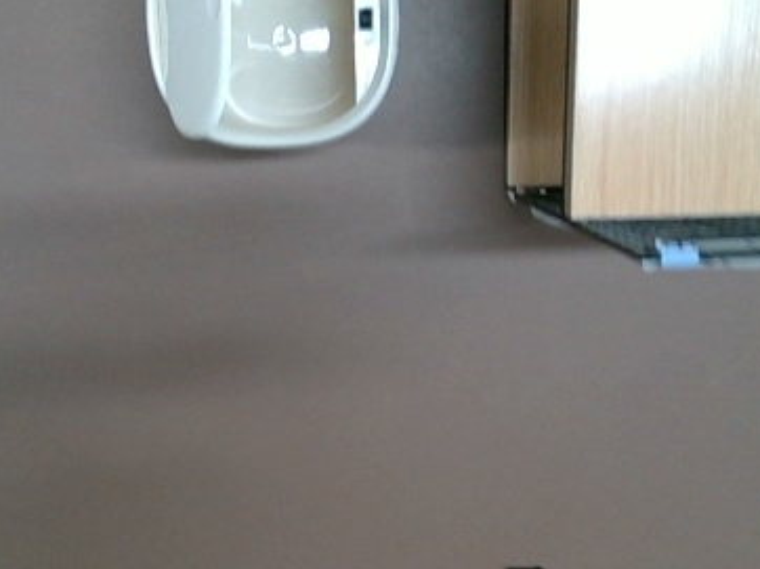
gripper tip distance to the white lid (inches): 13.2
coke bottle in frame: no
